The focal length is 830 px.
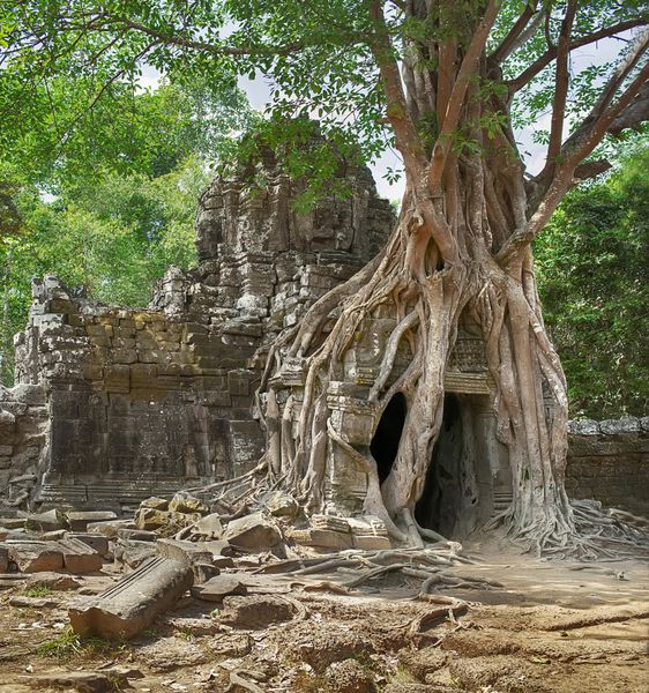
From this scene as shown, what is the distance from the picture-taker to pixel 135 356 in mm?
10500

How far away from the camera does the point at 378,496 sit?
861 centimetres

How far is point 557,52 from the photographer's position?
32.8 feet

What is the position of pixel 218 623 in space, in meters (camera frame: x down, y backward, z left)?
(1.70, -5.08, 0.65)

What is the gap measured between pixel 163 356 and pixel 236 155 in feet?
9.01

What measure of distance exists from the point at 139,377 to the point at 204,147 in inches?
554

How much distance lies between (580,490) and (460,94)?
232 inches

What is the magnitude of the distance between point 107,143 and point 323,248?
3.42 m

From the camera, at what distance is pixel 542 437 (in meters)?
9.12

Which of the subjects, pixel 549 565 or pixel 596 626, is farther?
pixel 549 565

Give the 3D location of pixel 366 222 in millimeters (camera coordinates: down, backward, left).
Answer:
(-1907, -12695, -648)

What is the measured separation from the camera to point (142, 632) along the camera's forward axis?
186 inches

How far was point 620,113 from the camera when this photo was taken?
10.2m

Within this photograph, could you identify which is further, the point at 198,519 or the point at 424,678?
the point at 198,519

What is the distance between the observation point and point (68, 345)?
10133 millimetres

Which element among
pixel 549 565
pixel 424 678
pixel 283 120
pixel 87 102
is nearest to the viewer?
pixel 424 678

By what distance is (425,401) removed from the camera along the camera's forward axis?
8.90m

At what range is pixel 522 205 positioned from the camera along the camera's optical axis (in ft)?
33.0

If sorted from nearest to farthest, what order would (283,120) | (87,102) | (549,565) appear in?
(549,565) < (283,120) < (87,102)

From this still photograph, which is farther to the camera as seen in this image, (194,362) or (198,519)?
(194,362)

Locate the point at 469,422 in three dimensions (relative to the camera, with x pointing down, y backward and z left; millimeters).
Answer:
(899, -9820, -1722)

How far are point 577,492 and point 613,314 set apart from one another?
11.2 ft

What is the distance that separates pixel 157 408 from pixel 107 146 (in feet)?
11.3
